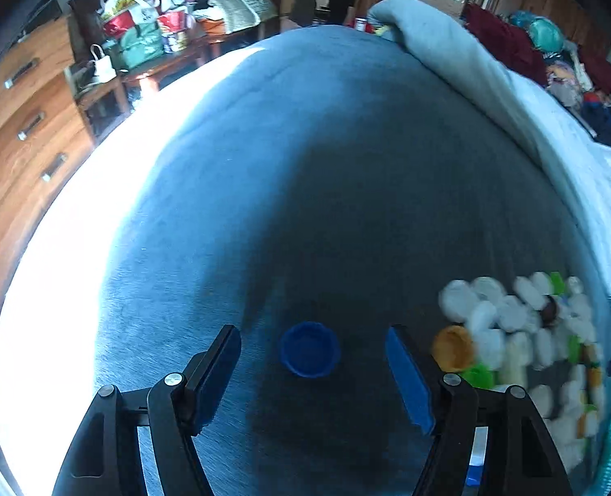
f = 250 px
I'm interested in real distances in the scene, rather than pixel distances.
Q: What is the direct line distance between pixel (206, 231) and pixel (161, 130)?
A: About 0.152 metres.
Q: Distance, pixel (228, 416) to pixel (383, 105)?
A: About 0.351 metres.
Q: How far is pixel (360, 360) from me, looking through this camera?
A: About 0.116 metres.
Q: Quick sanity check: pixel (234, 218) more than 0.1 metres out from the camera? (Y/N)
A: Y.
